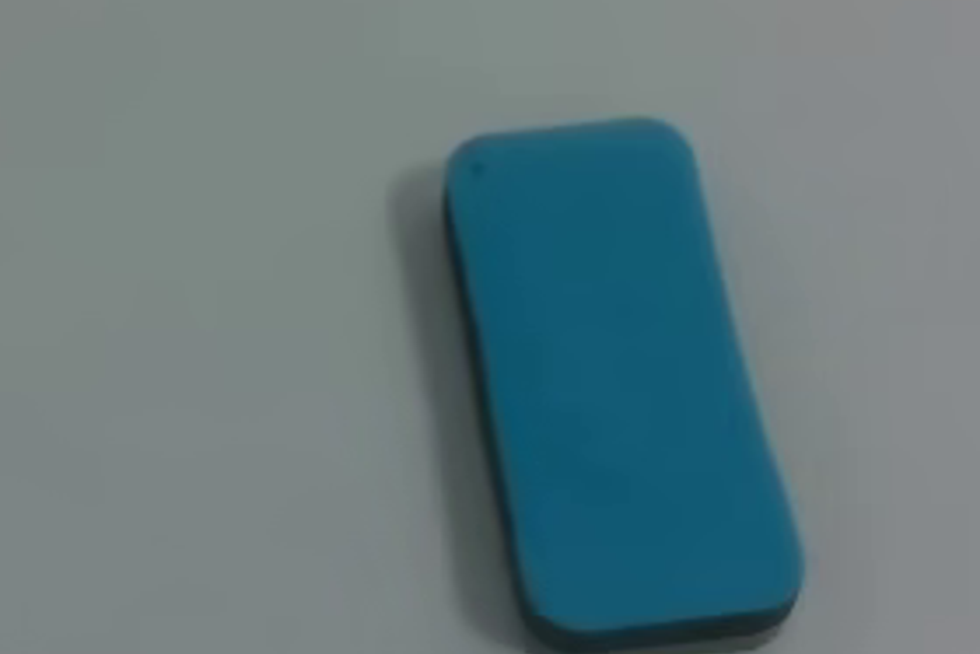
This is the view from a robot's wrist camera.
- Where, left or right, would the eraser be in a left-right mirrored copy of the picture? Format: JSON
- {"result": "left"}
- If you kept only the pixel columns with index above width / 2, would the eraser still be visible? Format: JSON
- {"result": "yes"}
